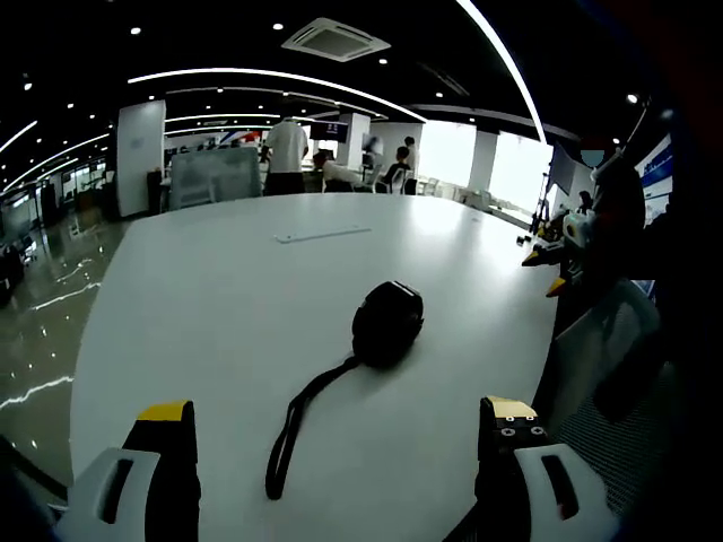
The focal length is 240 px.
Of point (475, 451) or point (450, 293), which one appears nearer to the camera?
point (475, 451)

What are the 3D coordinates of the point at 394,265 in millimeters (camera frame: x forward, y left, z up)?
(499, -92, 41)

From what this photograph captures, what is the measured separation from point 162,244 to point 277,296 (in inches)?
16.08

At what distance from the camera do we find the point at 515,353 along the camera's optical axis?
0.29 metres

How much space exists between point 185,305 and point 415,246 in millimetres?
548

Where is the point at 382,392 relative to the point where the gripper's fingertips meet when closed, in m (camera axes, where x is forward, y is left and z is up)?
(0.116, -0.029, -0.054)

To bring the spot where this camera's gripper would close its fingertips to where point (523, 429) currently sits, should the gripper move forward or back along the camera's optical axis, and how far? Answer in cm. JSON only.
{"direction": "back", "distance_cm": 5.3}

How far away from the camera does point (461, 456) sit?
6.56 inches

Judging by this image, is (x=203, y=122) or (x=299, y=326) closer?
(x=299, y=326)

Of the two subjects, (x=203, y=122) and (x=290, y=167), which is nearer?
(x=290, y=167)

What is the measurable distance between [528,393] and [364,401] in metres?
0.22

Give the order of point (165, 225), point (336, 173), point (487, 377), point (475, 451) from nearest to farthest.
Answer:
point (475, 451) < point (487, 377) < point (165, 225) < point (336, 173)

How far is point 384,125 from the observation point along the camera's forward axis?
6.11 m

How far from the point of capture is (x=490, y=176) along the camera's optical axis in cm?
462.2

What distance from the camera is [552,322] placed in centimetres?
38.0

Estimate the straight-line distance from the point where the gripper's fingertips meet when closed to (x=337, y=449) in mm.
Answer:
102

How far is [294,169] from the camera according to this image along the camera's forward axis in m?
2.50

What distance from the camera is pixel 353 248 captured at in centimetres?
54.7

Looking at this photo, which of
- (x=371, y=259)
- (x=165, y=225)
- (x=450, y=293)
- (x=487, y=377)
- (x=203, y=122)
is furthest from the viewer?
(x=203, y=122)

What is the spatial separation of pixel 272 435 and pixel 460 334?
0.926ft

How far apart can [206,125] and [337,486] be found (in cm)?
754.8

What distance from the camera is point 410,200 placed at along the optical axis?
1.33m

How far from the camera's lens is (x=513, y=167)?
4.13 metres

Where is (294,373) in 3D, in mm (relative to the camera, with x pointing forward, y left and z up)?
(239, 60, -94)

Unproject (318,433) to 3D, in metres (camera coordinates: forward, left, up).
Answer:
(0.184, 0.030, -0.132)

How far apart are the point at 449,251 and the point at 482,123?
620.3 cm

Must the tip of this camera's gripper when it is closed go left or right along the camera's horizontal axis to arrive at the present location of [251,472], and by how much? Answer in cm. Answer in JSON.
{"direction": "left", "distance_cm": 8.5}
